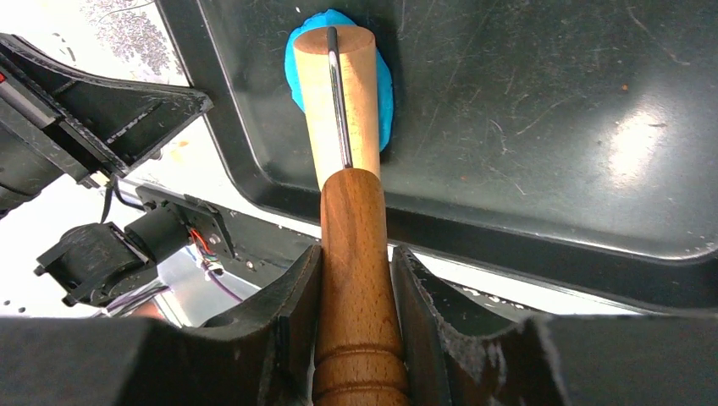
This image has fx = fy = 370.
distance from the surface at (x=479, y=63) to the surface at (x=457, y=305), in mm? 128
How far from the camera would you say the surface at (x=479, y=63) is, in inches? 7
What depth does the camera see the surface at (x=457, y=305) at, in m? 0.08
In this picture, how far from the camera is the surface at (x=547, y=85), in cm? 16
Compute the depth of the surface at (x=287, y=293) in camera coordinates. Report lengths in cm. 9
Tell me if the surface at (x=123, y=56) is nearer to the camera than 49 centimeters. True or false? true
